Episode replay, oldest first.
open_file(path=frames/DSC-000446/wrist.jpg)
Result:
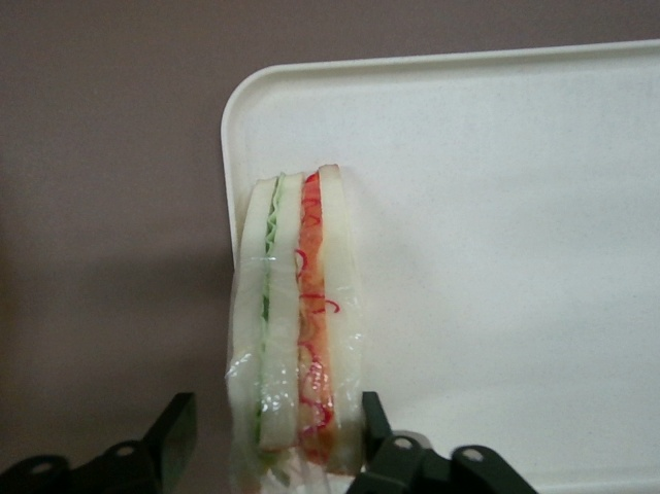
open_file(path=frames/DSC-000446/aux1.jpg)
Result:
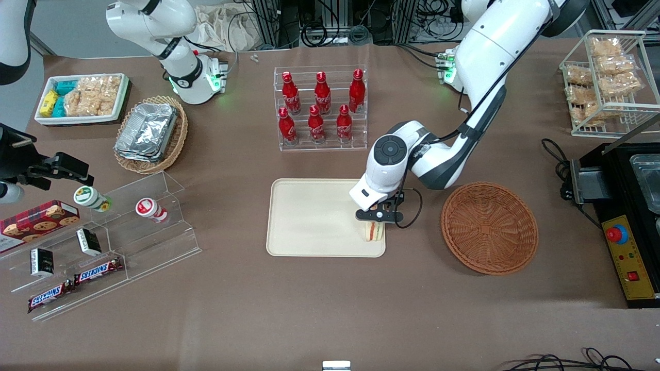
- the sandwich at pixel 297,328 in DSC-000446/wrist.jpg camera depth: 139 millimetres
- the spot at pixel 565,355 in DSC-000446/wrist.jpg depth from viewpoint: 241 millimetres
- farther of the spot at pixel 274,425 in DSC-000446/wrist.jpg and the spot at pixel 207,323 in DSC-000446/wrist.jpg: the spot at pixel 207,323 in DSC-000446/wrist.jpg
